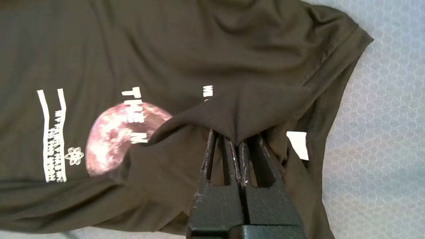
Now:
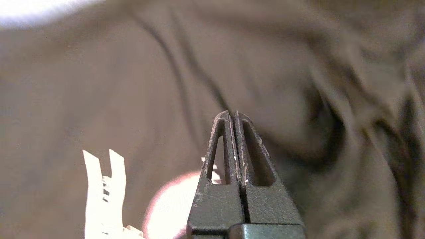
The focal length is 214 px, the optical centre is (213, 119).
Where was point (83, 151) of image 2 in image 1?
[35, 91]
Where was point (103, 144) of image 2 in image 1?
[50, 85]
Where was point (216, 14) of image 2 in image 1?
out of view
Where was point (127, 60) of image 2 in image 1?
[65, 14]
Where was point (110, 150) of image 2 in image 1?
[58, 89]
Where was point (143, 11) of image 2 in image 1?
out of view
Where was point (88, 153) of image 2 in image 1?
[39, 93]
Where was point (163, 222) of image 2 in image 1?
[97, 144]
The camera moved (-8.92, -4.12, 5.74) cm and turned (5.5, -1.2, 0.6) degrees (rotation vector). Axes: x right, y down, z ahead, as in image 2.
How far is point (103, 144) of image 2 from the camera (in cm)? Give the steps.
Match in image 1: (50, 85)
Lens distortion: small
Corrected for the turn = (50, 85) rotated by (-5.5, 1.2, -0.6) degrees = (58, 108)
Shift in x = 58 − 103 = -45 px
Pixels from centre = 58 − 213 = -155 px
Depth = (focal length × move right − pixels from centre × move ahead) / shift = (214 × (-8.92) − (-155) × 5.74) / (-45) = (-1908.88 − (-889.7)) / (-45) = -1019.18 / (-45) = 22.6 cm
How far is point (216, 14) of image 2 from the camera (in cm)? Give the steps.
Match in image 1: out of view, so can't triangulate
Depth by eye ≈ 18.2 cm
